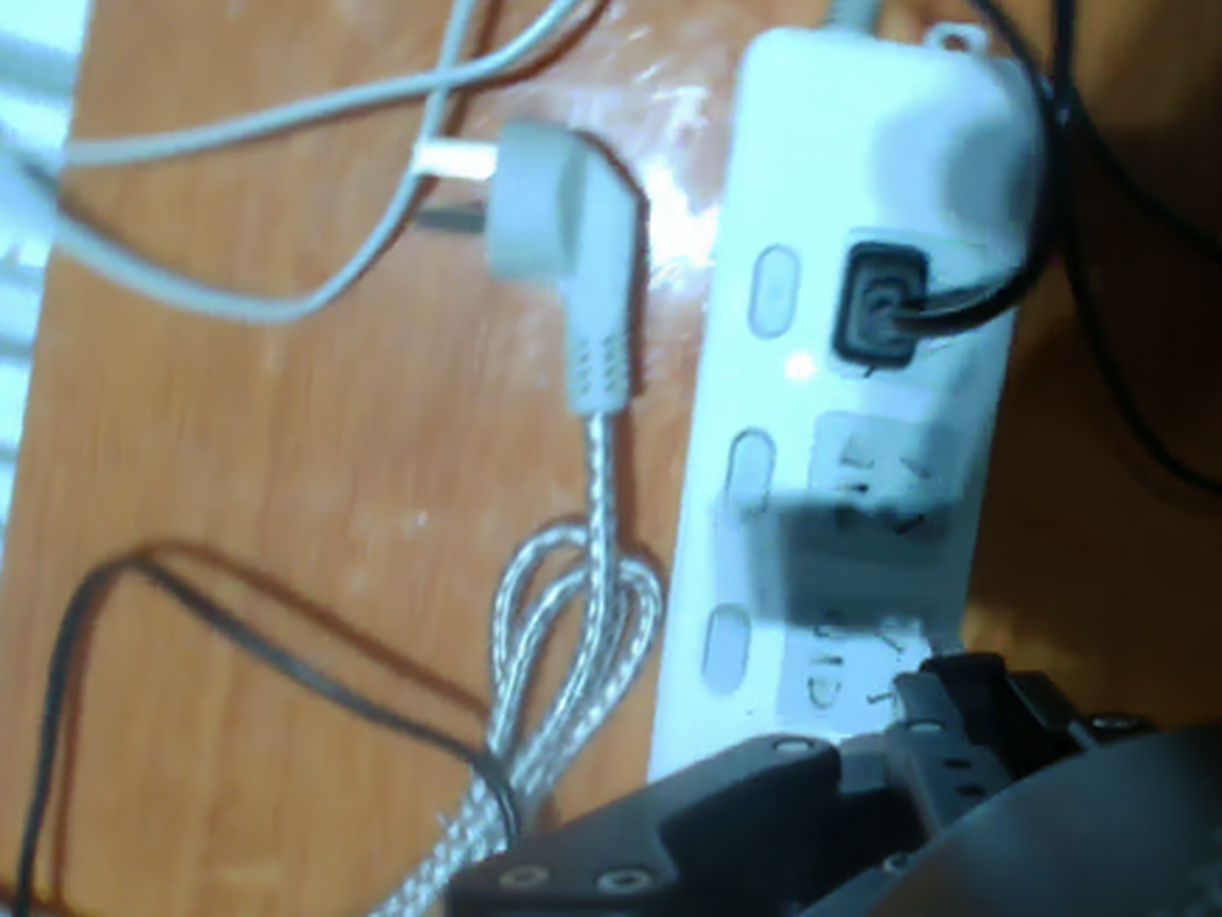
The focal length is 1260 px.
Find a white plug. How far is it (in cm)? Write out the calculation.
Location: (561, 211)
Endpoints: (517, 280), (639, 200)
Span in pixels = √((639 − 517)² + (280 − 200)²) = 146 px
Actual span ≈ 3.3 cm
Depth = focal length × actual span ÷ span in pixels = 1260 × 3.3 ÷ 146 = 28.5 cm
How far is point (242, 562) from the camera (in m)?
0.331
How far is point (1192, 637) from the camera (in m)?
0.328
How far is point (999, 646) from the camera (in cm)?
32.9
